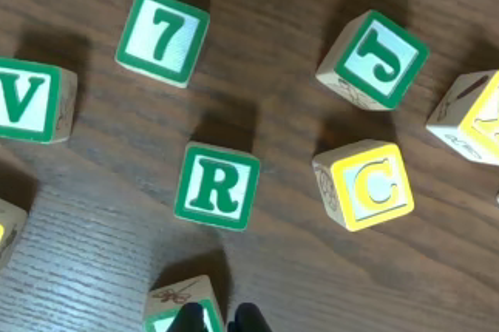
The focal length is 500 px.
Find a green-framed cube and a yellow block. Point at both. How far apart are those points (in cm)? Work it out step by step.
Green-framed cube: at (167, 25), depth ≈ 19.3 cm
Yellow block: at (370, 172), depth ≈ 20.2 cm
Offset in the image plane ≈ 9.9 cm
Depth offset = 20.2 − 19.3 = 0.9 cm
Distance = √(offset in the image plane² + depth offset²) = √(9.9² + 0.9²) = 9.9 cm
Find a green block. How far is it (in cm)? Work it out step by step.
Position in the image: (27, 99)
Edges: (20, 140), (32, 62)
Apparent span = √((32 − 20)² + (140 − 62)²) = 79 px
Actual span ≈ 3.0 cm
Distance from the camera = focal length × actual span / apparent span = 500 × 3.0 / 79 = 19.0 cm
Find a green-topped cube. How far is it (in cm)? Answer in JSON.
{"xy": [376, 56], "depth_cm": 19.9}
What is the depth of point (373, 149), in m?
0.20
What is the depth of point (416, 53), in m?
0.20
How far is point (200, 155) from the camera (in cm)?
19.8
